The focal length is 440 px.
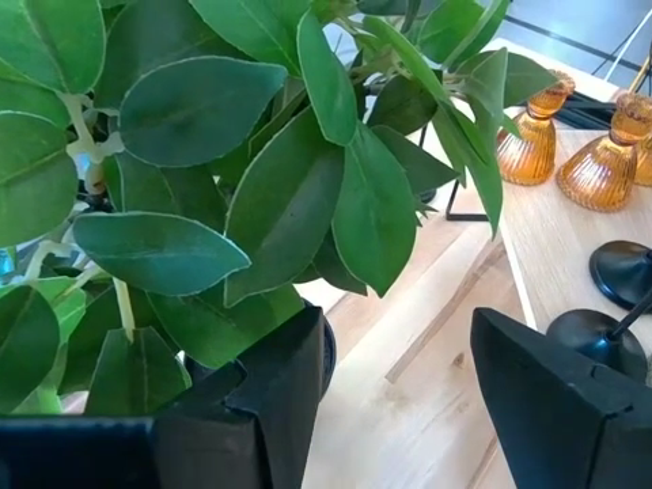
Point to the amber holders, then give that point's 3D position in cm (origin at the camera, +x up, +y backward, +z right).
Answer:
[601,143], at (9.2, -38.0, 25.1)

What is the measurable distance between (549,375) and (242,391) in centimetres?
4.8

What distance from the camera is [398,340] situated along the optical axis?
473 millimetres

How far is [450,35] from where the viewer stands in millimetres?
148

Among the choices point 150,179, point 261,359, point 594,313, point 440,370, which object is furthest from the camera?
point 440,370

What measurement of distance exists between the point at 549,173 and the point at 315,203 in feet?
1.246

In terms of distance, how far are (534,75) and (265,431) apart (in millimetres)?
144

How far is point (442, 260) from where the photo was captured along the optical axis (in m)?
0.537

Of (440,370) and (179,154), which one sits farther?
(440,370)

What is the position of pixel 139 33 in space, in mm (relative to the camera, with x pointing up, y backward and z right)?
(46, -99, -41)

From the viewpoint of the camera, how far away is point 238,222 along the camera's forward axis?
9.5cm

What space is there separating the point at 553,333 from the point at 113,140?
311mm

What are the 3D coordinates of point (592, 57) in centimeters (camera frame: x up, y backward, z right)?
(115.7, -258.7, 165.2)

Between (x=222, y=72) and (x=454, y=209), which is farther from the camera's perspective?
(x=454, y=209)

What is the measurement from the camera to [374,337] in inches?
18.72

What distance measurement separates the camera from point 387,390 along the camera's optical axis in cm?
43.9

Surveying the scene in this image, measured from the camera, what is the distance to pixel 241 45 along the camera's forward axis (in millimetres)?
102

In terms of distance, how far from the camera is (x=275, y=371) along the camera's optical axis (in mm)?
72
